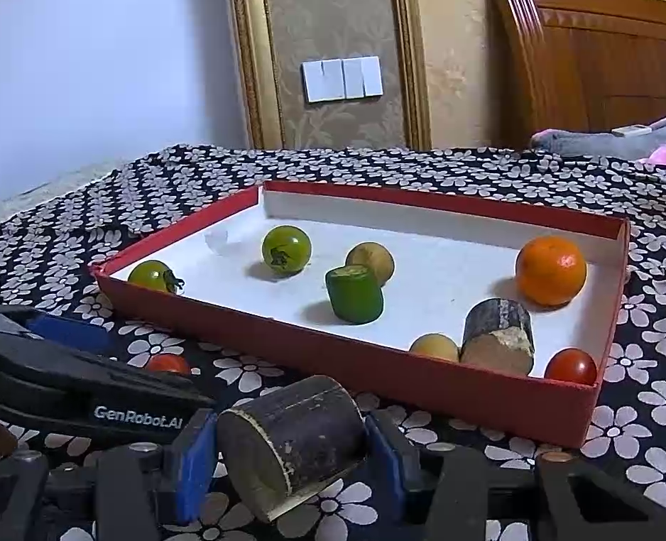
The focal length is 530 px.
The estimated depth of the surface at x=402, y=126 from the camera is 46.7 in.
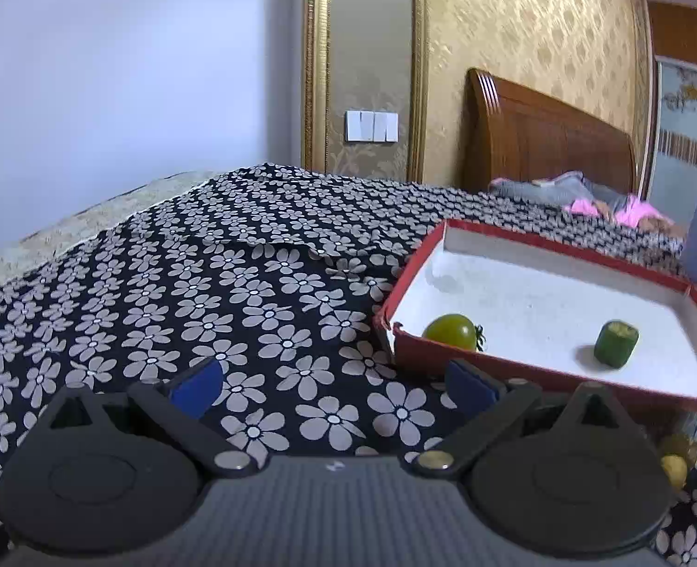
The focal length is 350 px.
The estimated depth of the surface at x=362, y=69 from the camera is 33.6 in.
